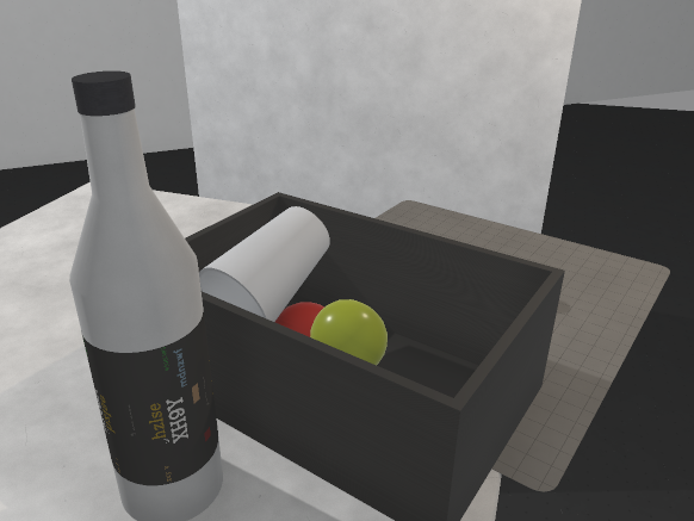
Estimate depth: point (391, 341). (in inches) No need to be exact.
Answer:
24 inches
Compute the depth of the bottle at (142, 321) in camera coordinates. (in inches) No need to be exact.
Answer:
13 inches
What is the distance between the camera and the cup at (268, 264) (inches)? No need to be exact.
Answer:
20 inches
